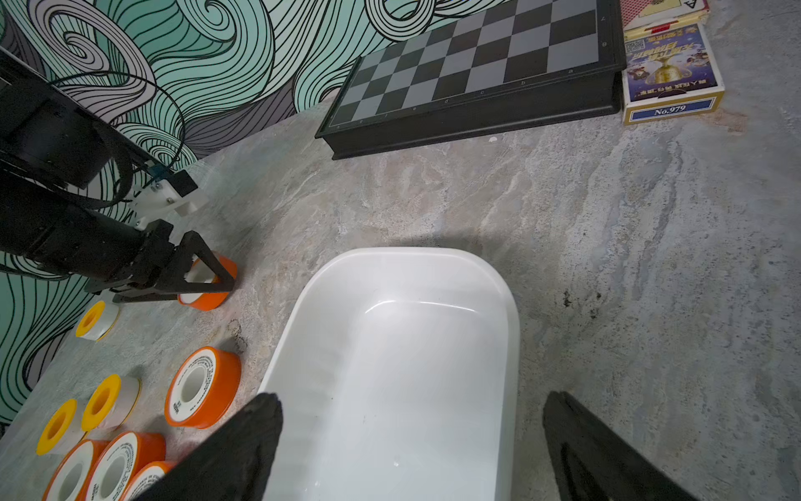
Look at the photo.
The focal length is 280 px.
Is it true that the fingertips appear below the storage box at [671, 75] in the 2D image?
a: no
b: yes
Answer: b: yes
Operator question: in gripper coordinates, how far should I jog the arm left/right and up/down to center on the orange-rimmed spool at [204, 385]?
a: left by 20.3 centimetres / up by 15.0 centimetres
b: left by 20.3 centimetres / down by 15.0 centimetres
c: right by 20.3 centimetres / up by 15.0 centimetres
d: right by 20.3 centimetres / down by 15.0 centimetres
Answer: b: left by 20.3 centimetres / down by 15.0 centimetres
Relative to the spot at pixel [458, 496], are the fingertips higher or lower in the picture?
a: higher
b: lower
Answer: a: higher
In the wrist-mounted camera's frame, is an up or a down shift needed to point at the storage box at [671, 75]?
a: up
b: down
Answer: a: up
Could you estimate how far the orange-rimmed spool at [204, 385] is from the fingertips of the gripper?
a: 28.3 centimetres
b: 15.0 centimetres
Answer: a: 28.3 centimetres
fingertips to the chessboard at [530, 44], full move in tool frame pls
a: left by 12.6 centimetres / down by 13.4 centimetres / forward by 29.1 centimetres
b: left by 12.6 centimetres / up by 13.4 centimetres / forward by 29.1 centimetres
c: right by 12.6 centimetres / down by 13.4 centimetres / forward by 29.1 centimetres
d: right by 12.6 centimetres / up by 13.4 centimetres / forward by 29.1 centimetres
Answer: d: right by 12.6 centimetres / up by 13.4 centimetres / forward by 29.1 centimetres
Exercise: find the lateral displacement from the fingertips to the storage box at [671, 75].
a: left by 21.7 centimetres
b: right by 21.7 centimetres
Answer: b: right by 21.7 centimetres
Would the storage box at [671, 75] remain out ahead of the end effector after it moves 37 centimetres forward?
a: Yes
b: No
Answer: b: No
